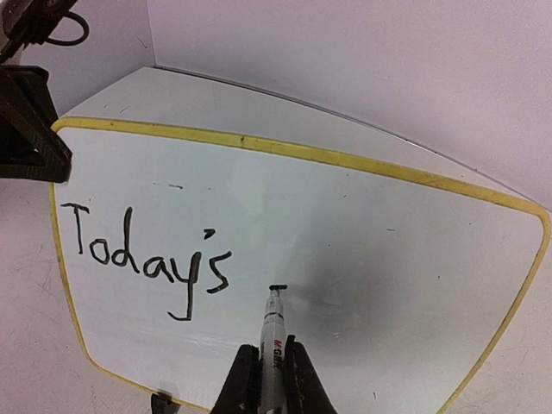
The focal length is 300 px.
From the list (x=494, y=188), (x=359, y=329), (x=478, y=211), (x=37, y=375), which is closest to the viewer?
(x=478, y=211)

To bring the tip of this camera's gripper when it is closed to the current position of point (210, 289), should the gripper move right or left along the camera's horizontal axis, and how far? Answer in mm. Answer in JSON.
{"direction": "left", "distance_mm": 34}

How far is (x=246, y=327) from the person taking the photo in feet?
0.517

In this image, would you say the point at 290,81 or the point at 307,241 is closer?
the point at 307,241

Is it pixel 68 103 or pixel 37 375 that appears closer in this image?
pixel 37 375

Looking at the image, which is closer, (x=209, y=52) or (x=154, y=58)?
(x=209, y=52)

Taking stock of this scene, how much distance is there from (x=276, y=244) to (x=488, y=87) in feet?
1.584

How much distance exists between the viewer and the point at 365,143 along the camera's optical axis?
1.578 ft

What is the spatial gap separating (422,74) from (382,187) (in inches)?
17.26

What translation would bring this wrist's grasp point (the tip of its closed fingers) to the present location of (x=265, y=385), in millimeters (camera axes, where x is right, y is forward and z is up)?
(-3, -21, 1)

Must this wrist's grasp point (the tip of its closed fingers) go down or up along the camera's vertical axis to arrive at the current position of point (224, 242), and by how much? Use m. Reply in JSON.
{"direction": "up", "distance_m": 0.034}

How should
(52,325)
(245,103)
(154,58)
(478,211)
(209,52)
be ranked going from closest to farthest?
(478,211)
(52,325)
(245,103)
(209,52)
(154,58)

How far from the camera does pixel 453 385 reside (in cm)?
15.3

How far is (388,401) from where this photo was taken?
0.164 m

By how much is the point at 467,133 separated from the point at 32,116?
601 millimetres

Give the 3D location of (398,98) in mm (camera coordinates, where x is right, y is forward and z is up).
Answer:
(240, 492, 203)

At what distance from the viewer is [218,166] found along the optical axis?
0.428 ft

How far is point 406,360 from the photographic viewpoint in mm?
150

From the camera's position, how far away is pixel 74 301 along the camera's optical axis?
180 mm

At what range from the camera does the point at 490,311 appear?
0.435ft

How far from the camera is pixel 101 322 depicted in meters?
0.181

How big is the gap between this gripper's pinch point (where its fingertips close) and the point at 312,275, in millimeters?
53

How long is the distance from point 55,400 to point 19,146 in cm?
24.5

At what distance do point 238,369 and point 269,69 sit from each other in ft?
2.082

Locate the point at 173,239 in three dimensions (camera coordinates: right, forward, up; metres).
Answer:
(-0.049, 0.146, -0.016)

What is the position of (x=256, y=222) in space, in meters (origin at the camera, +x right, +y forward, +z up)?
(-0.006, 0.136, -0.007)

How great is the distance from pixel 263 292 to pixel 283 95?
1.863ft
